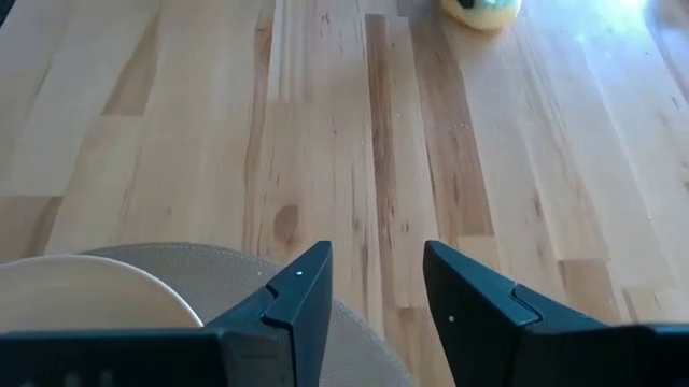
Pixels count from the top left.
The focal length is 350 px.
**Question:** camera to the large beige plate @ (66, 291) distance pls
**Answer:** 19.3 centimeters

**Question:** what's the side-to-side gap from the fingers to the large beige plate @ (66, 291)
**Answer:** 17.1 centimeters to the left

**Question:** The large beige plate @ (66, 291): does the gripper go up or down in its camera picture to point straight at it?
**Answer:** down

